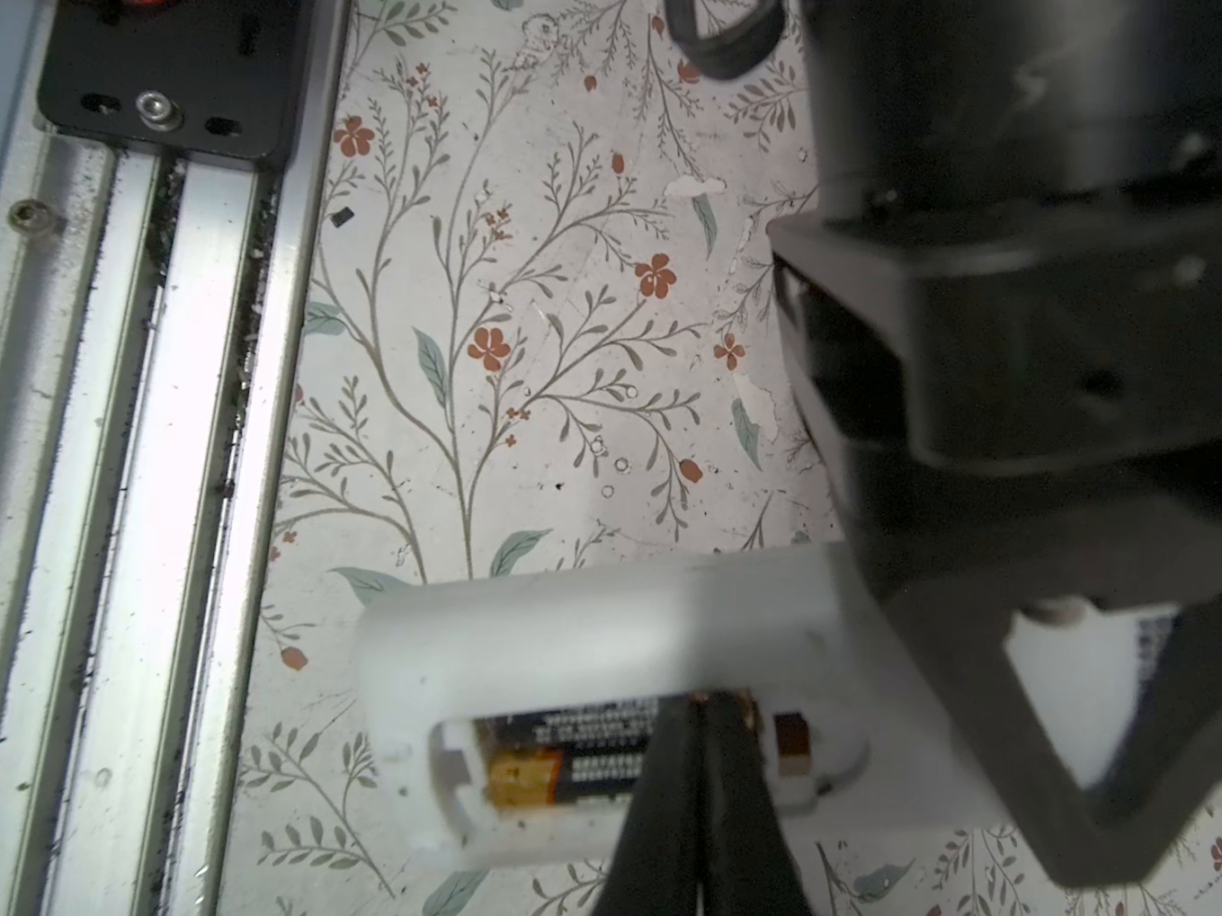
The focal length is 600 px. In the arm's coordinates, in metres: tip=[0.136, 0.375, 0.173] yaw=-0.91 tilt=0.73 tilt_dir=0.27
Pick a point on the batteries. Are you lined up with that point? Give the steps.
Batteries: pixel (582, 750)
Spot straight below the gripper: (569, 599)
Error right in the picture ≈ -0.016 m (measured parallel to the ground, though from here the point appears right of the landing spot)
Error up in the picture ≈ -0.006 m
Picture right, in the arm's axes = (cos(yaw), sin(yaw)) = (cos(-0.91), sin(-0.91)) = (0.614, -0.790)
Picture up, in the arm's axes = (-sin(yaw), cos(yaw)) = (0.790, 0.614)
Move = error right * picture right + error up * picture up = -0.016 * (0.614, -0.790) + (-0.006) * (0.790, 0.614) = (-0.015, 0.009) m
Goal = tip + move = (0.136, 0.375) + (-0.015, 0.009) = (0.121, 0.384) m
Distance to move = sqrt((-0.015)^2 + 0.009^2) = 0.017 m
Lined up (within 0.02 m)? 0.017 < 0.02, so yes
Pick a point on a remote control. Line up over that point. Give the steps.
Remote control: pixel (609, 619)
Spot straight below the gripper: (569, 599)
Error right in the picture ≈ -0.014 m (measured parallel to the ground, though from here the point appears right of the landing spot)
Error up in the picture ≈ 0.016 m (measured parallel to the ground, though from here the point appears below the landing spot)
Picture right, in the arm's axes = (cos(yaw), sin(yaw)) = (cos(-0.91), sin(-0.91)) = (0.614, -0.790)
Picture up, in the arm's axes = (-sin(yaw), cos(yaw)) = (0.790, 0.614)
Move = error right * picture right + error up * picture up = -0.014 * (0.614, -0.790) + 0.016 * (0.790, 0.614) = (0.004, 0.021) m
Goal = tip + move = (0.136, 0.375) + (0.004, 0.021) = (0.140, 0.396) m
Distance to move = sqrt(0.004^2 + 0.021^2) = 0.021 m
Lined up already (within 0.02 m)? 0.021 >= 0.02, so no
